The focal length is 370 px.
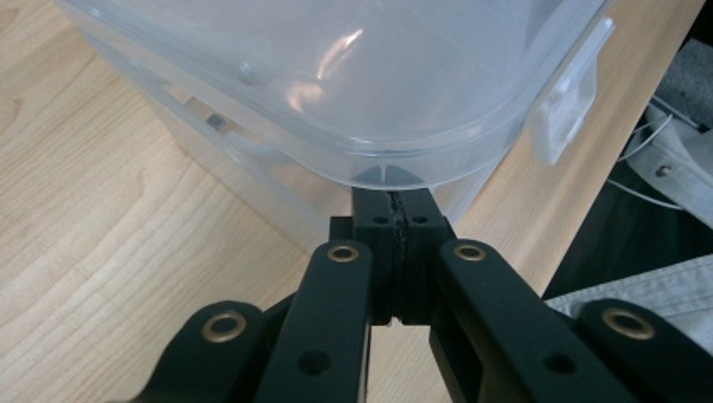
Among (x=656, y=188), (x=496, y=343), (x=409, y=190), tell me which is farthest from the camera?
(x=656, y=188)

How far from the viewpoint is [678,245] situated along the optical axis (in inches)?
9.77

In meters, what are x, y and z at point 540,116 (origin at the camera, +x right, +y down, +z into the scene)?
(0.097, -0.045, 0.191)

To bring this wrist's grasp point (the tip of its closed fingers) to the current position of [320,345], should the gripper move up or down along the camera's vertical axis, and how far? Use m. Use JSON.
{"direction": "down", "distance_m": 0.026}

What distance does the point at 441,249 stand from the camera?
80mm

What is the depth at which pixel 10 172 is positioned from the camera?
22.7 centimetres

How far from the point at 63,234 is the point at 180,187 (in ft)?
0.24

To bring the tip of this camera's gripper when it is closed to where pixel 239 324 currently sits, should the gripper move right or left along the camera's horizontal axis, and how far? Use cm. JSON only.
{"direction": "left", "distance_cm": 2.4}

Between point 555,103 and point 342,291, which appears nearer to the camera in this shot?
point 342,291

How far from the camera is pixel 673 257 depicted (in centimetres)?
24.5

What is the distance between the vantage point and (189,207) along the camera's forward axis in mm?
234

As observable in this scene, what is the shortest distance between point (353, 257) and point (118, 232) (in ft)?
0.68

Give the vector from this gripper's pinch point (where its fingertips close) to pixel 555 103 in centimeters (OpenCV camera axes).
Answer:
(9.8, -4.6, 8.0)

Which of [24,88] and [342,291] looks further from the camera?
[24,88]

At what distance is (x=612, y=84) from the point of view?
0.31 metres

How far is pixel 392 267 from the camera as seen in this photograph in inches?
3.51

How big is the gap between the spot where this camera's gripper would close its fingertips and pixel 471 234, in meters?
0.17

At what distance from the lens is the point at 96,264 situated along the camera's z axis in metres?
0.22

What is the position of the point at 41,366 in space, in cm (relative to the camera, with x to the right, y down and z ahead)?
(-17.1, 9.0, 19.7)

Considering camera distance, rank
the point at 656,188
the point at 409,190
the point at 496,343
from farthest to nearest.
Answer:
1. the point at 656,188
2. the point at 409,190
3. the point at 496,343

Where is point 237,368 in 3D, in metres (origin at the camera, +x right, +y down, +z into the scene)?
(-0.017, 0.024, 0.051)

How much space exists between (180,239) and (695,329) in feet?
1.04

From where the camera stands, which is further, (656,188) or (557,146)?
(656,188)

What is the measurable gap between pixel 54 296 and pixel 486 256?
244 mm

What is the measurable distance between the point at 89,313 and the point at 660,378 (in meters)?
0.25

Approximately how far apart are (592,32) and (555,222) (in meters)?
0.13

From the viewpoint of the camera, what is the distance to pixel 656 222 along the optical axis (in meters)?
0.27
